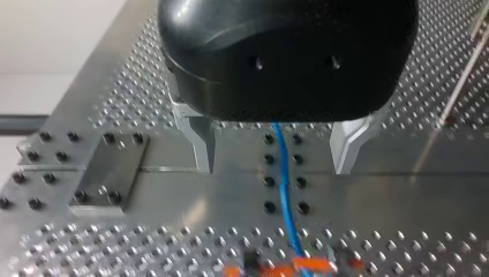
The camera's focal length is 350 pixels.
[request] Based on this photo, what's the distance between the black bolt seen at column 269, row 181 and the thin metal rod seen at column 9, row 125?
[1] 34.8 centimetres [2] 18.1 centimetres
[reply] [1]
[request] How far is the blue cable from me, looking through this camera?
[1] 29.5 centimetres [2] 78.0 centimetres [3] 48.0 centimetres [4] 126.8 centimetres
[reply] [1]
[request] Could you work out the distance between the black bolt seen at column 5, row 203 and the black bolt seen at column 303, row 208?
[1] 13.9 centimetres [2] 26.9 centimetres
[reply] [2]
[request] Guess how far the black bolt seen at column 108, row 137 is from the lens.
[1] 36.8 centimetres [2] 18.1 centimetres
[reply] [1]
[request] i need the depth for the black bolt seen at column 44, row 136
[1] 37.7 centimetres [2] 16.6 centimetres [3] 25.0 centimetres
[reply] [1]
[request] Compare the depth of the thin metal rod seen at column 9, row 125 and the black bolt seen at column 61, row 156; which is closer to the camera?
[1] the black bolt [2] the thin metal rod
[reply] [1]
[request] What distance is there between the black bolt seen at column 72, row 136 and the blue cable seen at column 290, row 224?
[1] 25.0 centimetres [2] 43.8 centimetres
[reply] [1]
